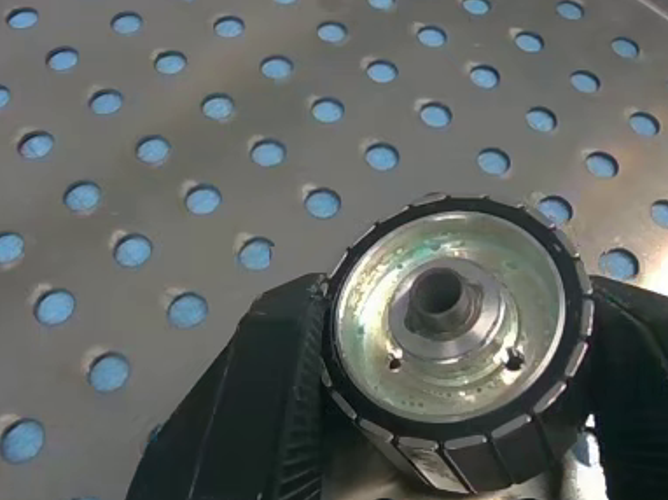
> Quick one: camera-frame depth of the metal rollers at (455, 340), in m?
0.09 metres.
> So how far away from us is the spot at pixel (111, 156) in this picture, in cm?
14 centimetres.
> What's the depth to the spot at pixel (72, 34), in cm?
16 centimetres.
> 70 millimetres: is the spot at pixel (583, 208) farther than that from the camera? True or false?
True.
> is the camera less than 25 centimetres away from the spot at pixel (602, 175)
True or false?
True.
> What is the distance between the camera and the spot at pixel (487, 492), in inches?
4 inches.
